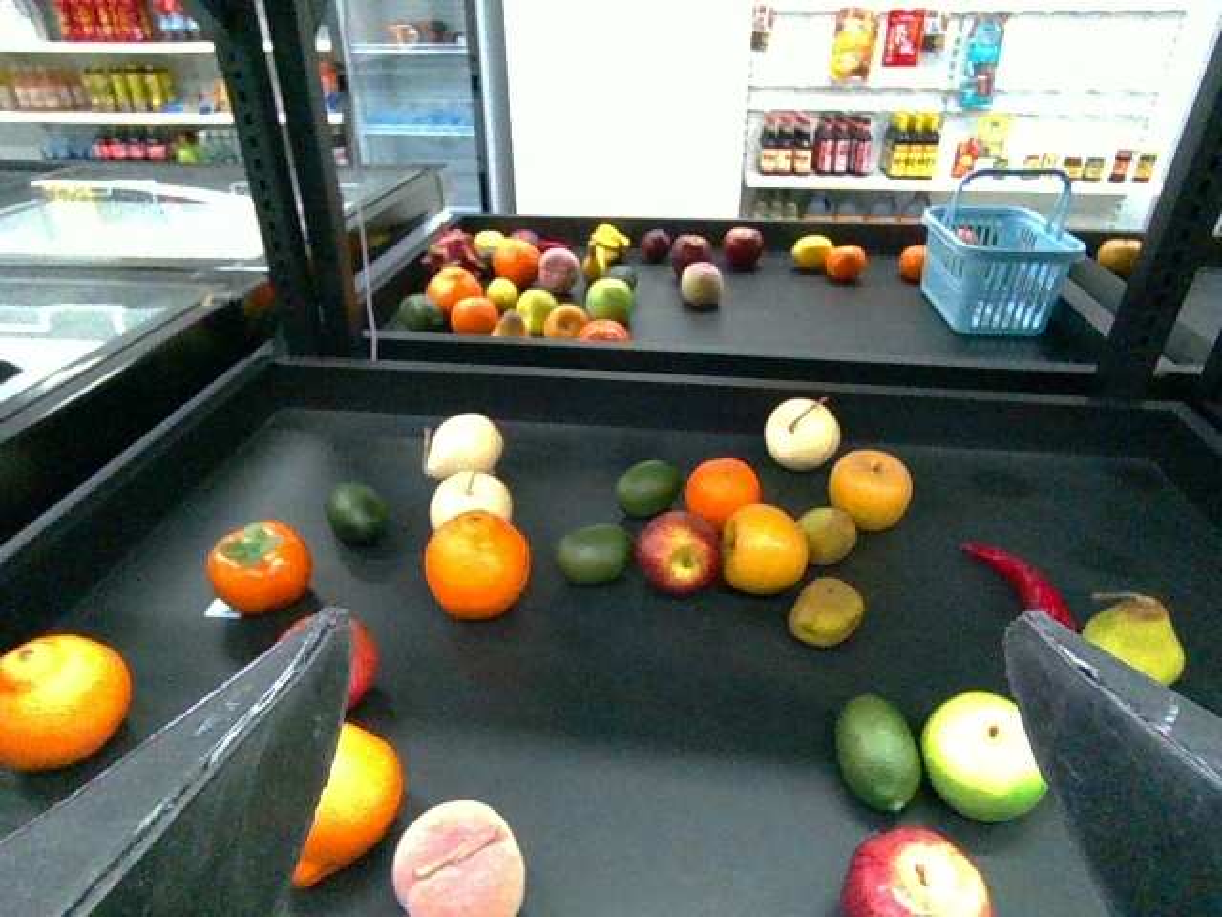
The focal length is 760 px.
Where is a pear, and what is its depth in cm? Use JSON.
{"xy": [1135, 631], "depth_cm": 60.6}
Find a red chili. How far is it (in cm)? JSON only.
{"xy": [1037, 593], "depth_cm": 70.8}
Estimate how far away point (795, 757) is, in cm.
58.1
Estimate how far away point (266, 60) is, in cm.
86.3
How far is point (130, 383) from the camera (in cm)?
86.2
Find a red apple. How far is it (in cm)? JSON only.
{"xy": [905, 870], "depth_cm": 43.9}
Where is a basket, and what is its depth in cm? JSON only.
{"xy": [995, 285], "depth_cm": 133.7}
